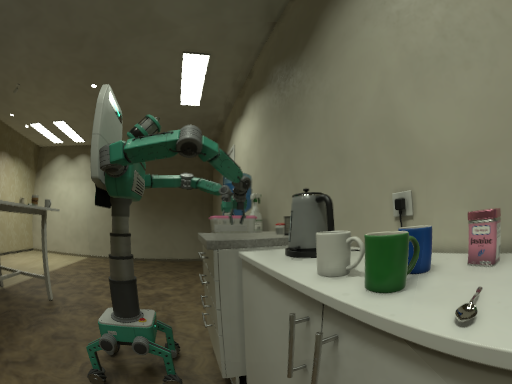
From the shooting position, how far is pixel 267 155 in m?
1.852

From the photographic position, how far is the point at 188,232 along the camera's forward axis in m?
4.894

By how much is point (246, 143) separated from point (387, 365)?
246.3 cm

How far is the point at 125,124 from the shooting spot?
359.2 centimetres

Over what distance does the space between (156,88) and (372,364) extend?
337.9 centimetres

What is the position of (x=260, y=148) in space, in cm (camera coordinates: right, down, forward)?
(4.3, -41.3, 202.7)

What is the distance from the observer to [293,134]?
55.34 inches

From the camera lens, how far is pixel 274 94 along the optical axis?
171.8 cm

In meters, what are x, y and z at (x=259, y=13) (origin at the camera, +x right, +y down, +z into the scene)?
(0.033, -1.662, 1.538)

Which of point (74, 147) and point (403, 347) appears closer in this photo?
point (403, 347)

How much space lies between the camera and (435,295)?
0.704ft

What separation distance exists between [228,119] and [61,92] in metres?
2.945

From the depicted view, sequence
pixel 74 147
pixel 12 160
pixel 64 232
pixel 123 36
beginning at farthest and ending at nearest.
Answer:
1. pixel 74 147
2. pixel 64 232
3. pixel 12 160
4. pixel 123 36

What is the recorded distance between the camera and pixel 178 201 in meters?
4.916

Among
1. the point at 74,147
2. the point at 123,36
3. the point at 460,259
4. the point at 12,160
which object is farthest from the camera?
the point at 74,147

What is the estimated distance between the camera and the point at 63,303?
1440mm

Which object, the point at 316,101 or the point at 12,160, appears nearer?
the point at 316,101

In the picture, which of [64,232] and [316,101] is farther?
[64,232]

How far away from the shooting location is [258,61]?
7.058 feet

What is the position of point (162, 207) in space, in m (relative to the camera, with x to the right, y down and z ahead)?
(-2.202, 0.365, 4.772)

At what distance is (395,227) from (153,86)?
3.176 metres

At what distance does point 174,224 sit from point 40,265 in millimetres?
3231

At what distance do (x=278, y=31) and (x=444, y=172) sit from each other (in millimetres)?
1867
